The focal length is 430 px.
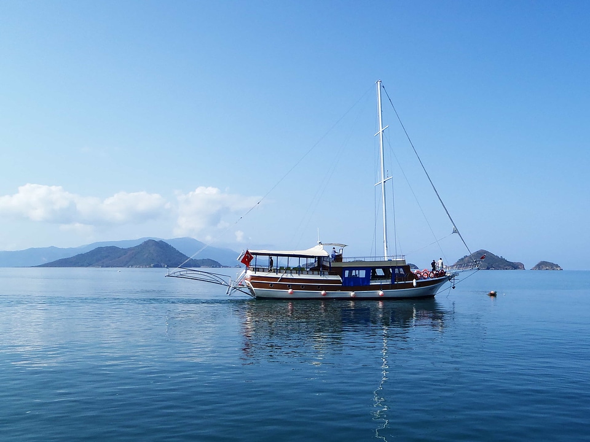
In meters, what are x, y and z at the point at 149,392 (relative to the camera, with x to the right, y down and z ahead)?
(-5.60, 6.62, 16.75)

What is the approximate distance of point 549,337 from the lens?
31.6 meters

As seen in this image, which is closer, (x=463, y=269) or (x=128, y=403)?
(x=128, y=403)

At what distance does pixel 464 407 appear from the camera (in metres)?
15.4

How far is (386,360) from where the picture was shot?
22922 mm

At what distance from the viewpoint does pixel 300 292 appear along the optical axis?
58281 millimetres

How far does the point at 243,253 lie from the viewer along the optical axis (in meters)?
57.3

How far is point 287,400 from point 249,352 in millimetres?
9266

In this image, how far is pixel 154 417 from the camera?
14.0m

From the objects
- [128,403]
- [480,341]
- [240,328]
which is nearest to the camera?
[128,403]

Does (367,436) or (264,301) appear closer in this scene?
(367,436)

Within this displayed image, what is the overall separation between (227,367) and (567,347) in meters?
21.7

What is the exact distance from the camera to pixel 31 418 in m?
14.0

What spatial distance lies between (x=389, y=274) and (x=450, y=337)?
2964cm

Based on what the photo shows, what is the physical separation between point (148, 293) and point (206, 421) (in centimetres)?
6961

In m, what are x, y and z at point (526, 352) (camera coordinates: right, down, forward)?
(13.63, 7.77, 25.59)

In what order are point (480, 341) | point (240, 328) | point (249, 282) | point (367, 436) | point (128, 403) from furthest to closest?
point (249, 282) > point (240, 328) > point (480, 341) > point (128, 403) > point (367, 436)

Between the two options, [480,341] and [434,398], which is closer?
[434,398]

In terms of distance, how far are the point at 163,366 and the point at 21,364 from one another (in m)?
7.29

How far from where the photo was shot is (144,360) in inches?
885

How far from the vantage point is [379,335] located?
102 feet

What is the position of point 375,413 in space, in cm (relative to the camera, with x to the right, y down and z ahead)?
(271, 652, 1470)

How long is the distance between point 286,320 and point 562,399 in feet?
84.3
